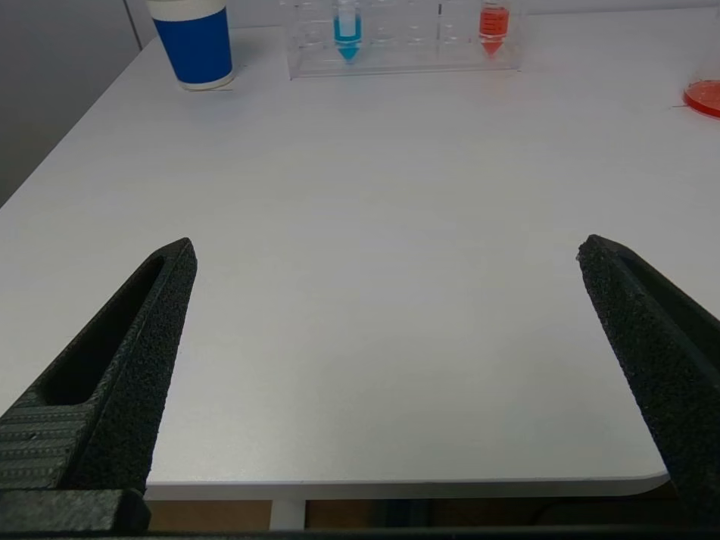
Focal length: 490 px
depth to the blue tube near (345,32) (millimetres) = 485
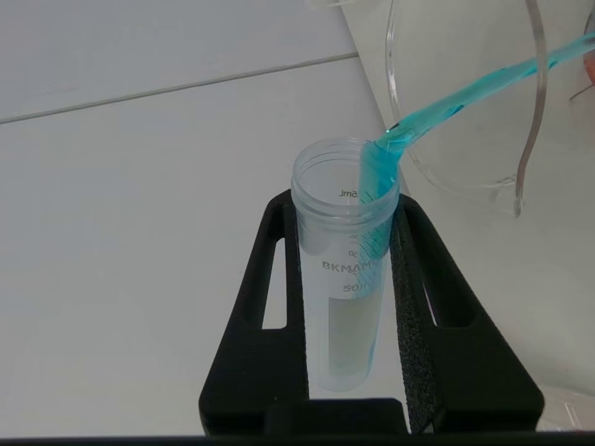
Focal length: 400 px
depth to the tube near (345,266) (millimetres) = 120
